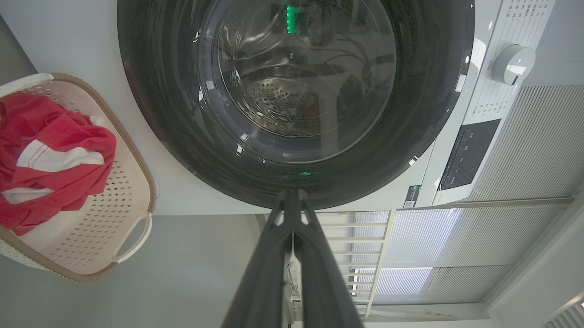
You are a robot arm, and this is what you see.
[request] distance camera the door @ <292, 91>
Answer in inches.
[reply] 15.4
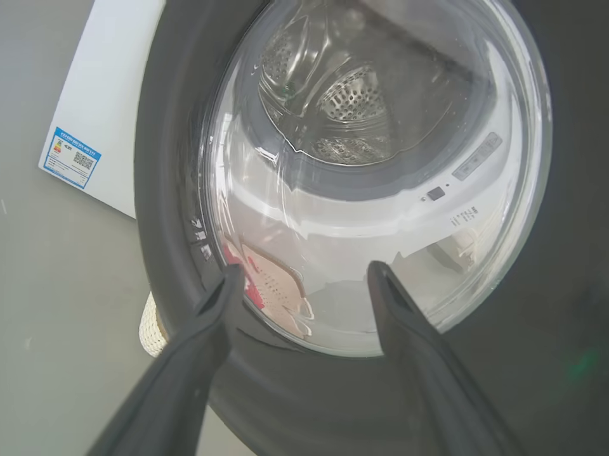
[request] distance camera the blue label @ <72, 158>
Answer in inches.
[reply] 19.1
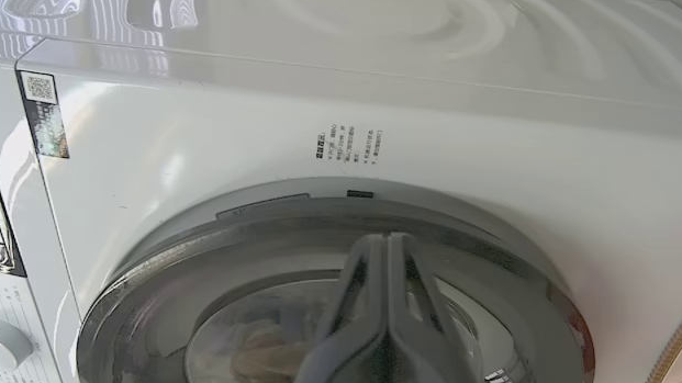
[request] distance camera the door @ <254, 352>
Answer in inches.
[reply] 21.8
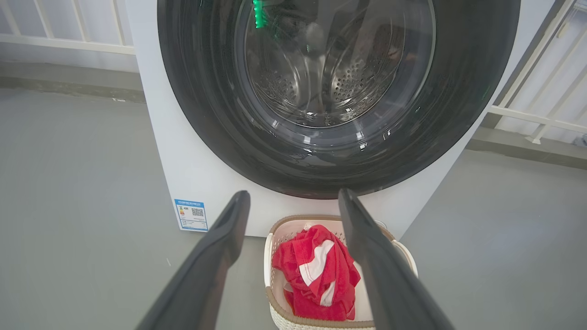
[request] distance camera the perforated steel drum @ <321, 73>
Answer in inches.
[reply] 15.1
